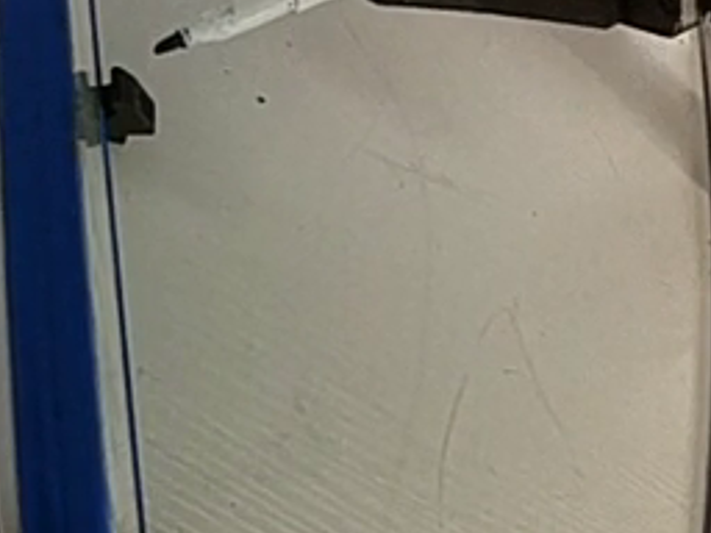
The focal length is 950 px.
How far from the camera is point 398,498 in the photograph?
0.342 metres

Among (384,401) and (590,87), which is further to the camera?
(590,87)

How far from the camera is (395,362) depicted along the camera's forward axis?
0.369 metres

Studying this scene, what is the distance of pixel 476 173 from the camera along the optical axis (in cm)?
44.9

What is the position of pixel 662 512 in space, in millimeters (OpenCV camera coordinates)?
(151, 116, 433)

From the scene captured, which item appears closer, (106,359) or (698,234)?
(106,359)

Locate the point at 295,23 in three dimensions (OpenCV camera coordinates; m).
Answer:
(-0.025, -0.110, 0.420)

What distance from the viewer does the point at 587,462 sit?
413 millimetres

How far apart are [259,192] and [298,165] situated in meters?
0.027

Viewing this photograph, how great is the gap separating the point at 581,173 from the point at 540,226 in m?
0.063

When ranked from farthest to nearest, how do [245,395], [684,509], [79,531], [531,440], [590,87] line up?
[590,87], [684,509], [531,440], [245,395], [79,531]

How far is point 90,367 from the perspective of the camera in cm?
5.9

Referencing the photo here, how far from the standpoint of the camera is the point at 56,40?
0.217ft

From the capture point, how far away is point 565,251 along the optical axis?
467 mm

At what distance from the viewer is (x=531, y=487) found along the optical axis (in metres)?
0.386

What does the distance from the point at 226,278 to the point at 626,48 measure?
0.388 meters

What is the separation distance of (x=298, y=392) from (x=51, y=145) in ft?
0.908

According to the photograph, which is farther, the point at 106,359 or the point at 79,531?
the point at 106,359

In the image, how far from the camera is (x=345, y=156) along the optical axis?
401mm

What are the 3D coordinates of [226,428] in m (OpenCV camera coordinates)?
(-0.042, 0.054, 0.311)

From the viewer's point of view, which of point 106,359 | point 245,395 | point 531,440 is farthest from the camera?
point 531,440

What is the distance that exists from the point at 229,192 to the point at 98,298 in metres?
0.074

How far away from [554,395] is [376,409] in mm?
103
